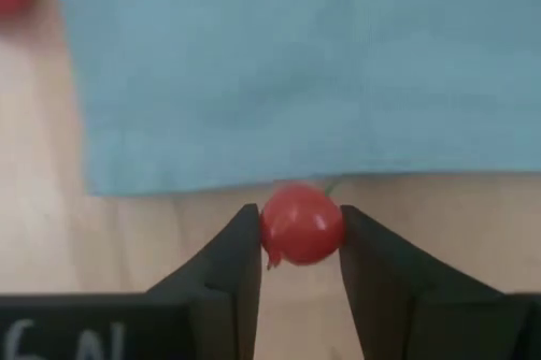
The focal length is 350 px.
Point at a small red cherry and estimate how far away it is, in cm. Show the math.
Location: (302, 225)
Edges: (298, 182), (306, 265)
Span in pixels = √((306 − 298)² + (265 − 182)²) = 83 px
Real span ≈ 2.4 cm
Depth = focal length × real span ÷ span in pixels = 350 × 2.4 ÷ 83 = 10.1 cm
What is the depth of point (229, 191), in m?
0.134
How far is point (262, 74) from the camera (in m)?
0.124
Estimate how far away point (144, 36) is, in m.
0.129
